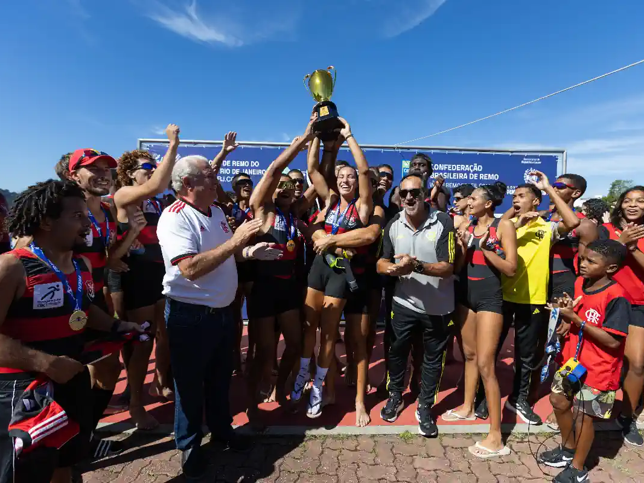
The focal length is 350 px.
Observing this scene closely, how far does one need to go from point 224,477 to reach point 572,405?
2.78 metres

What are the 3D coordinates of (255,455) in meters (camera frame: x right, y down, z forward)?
(-0.57, 1.85, 3.08)

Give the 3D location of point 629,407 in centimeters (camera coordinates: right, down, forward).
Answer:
(303, 163, 340)

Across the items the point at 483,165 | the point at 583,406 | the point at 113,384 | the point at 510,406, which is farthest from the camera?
the point at 483,165

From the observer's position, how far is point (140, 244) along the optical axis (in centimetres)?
347

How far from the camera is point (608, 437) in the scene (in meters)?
3.34

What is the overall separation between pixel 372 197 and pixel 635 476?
3.23m

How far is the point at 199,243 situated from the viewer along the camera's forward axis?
250 cm

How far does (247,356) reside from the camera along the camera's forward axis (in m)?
4.40

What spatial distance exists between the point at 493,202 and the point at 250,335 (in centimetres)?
284

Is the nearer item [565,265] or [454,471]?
[454,471]

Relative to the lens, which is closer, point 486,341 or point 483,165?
point 486,341

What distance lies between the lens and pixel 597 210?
4385mm

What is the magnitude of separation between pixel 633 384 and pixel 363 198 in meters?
3.22

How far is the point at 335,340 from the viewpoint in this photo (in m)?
3.61

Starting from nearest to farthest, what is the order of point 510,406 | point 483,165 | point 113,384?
1. point 113,384
2. point 510,406
3. point 483,165

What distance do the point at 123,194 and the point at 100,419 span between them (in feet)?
7.41

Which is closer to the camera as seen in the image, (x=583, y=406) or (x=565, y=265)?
(x=583, y=406)

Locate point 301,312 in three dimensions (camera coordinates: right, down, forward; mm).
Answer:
(-222, 774, 3877)

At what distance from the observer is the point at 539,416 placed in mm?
3643

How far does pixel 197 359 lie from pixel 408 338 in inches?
76.5

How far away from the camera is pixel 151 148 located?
276 inches

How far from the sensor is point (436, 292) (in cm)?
324
